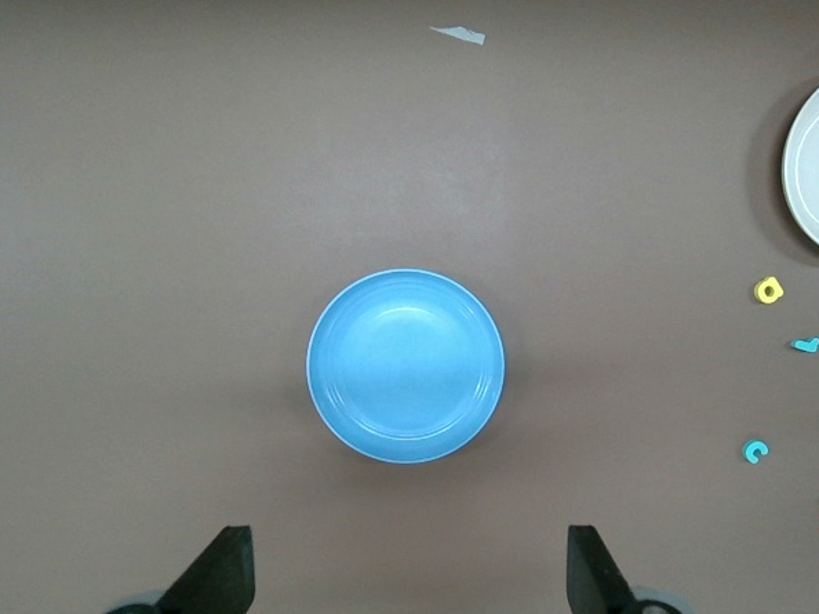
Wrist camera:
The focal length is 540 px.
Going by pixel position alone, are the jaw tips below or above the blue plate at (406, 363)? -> below
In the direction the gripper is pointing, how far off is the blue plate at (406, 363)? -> 0.391 m
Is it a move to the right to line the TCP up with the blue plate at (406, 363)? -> no
